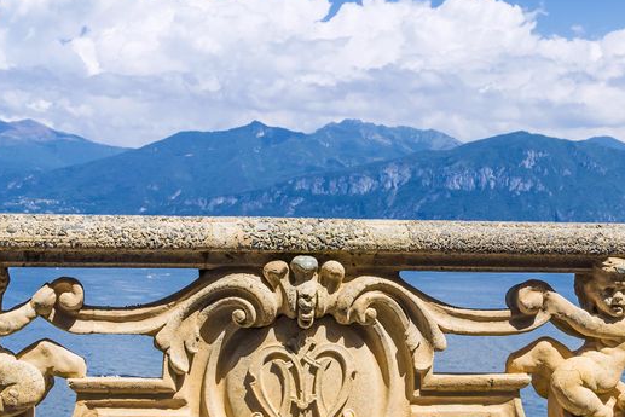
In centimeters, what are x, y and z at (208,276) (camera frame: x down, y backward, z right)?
(26, -461, -40)

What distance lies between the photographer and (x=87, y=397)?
4.56 m

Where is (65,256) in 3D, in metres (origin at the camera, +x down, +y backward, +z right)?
(0.18, -4.47, -0.92)

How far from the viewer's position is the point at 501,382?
186 inches

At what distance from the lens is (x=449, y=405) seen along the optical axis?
15.6 feet

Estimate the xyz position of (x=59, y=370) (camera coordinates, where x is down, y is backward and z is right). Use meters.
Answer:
(0.62, -4.55, -0.96)

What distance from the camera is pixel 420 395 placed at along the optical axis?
4.73m

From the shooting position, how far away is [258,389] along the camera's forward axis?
4.59 meters

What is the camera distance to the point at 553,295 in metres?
4.68

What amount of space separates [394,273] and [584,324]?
0.80m

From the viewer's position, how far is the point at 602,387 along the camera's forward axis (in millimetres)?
4788

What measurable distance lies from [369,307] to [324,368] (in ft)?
0.97

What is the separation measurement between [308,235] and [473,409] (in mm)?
980

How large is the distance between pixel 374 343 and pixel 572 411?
33.6 inches

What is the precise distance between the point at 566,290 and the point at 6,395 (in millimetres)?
49683

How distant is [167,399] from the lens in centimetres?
459

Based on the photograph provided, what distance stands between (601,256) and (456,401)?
32.4 inches

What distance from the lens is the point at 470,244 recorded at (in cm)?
462
